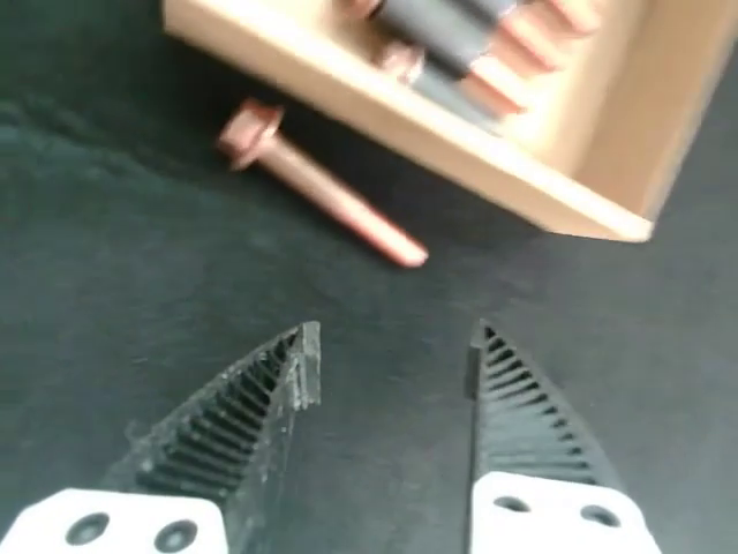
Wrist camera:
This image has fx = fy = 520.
Tell me how far into the scene the loose copper bolt @ x=323, y=196 sits, measured from the camera. Tell me briefly.

I'd say 164 millimetres.

What's the distance from my viewpoint to the surface at x=473, y=65? Tell me briefly.

170 millimetres or so.

Between the surface at x=593, y=146 and the loose copper bolt @ x=323, y=196, what's the distance? Tell me briefly.

About 109 millimetres apart.

Find the depth of the surface at x=593, y=146. Tell me briefly.

The surface at x=593, y=146 sits about 200 millimetres away.

camera to the surface at x=664, y=225 distance pls
Tell me briefly.

217 millimetres, roughly.

